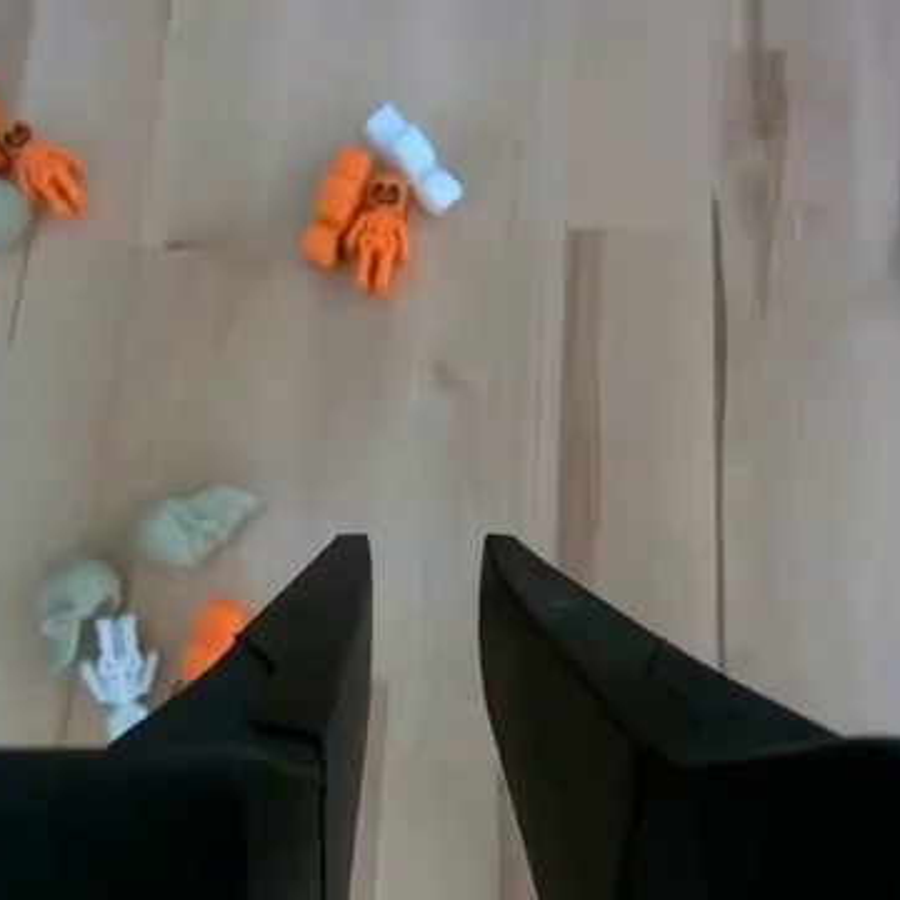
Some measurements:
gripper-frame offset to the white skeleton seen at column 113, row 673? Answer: 0.076 meters to the left / 0.076 meters down / 0.083 meters forward
